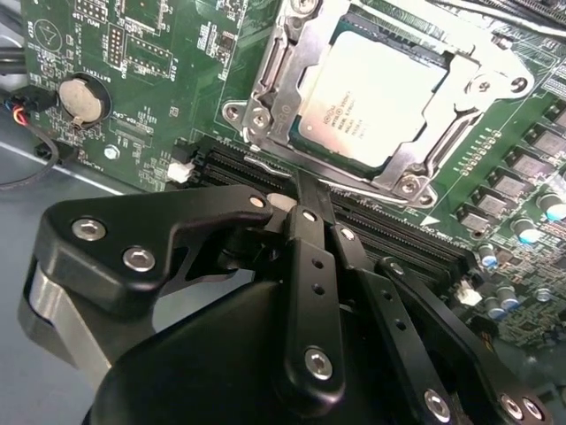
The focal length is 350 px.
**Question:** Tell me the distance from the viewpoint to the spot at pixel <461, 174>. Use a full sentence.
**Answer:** Looking through the camera, the spot at pixel <461, 174> is about 15.1 centimeters away.

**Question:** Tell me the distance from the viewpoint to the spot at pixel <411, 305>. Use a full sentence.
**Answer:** Looking through the camera, the spot at pixel <411, 305> is about 10.9 centimeters away.

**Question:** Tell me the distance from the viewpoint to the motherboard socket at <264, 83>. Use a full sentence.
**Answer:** Looking through the camera, the motherboard socket at <264, 83> is about 13.9 centimeters away.

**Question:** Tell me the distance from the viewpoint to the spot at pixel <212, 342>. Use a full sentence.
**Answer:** Looking through the camera, the spot at pixel <212, 342> is about 6.8 centimeters away.

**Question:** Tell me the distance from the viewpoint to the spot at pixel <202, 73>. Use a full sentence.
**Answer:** Looking through the camera, the spot at pixel <202, 73> is about 14.7 centimeters away.

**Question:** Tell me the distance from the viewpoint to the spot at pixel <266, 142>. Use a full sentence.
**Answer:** Looking through the camera, the spot at pixel <266, 142> is about 15.7 centimeters away.

